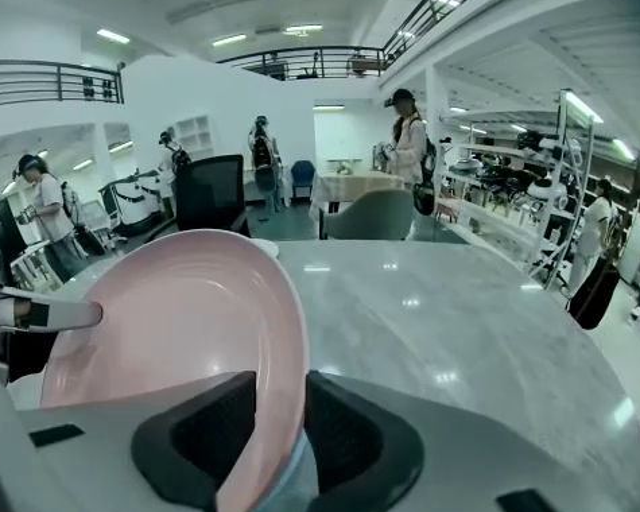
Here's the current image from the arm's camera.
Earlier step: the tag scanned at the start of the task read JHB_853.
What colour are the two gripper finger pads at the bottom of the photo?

The gripper's finger pads are black.

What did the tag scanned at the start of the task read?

The tag read JHB_853.

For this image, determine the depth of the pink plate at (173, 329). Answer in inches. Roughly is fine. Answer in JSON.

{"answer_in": 5}

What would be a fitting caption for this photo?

A gripper holds a dish over a glossy table in a busy workshop with people in the background.

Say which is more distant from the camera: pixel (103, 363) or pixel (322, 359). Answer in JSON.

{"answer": "pixel (322, 359)"}

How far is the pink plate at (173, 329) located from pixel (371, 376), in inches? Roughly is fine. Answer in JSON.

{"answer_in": 7}

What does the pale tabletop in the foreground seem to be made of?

It seems to be made of polished marble or a similar glossy stone.

